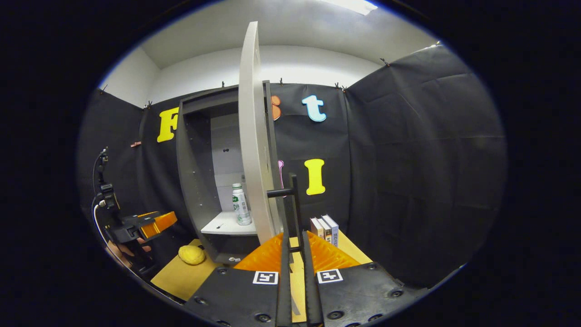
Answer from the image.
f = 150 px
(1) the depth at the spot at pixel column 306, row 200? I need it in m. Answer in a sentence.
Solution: In camera coordinates, the spot at pixel column 306, row 200 has a depth of 1.121 metres.
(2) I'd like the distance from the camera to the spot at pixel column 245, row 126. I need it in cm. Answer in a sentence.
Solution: From the viewpoint of this photo, the spot at pixel column 245, row 126 is 11.7 centimetres away.
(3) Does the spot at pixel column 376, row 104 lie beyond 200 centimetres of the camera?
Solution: No
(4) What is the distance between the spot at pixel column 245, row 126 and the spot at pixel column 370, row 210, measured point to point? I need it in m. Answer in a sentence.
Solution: In the real scene, the spot at pixel column 245, row 126 and the spot at pixel column 370, row 210 are separated by 1.141 metres, point to point.
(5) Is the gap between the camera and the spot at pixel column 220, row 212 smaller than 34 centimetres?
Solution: No
